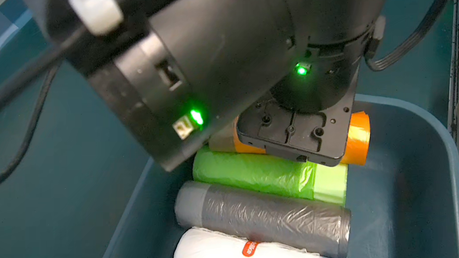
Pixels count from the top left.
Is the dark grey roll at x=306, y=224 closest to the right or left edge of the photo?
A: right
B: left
A
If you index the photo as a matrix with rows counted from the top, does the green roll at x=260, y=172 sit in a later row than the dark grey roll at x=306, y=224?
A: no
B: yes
A
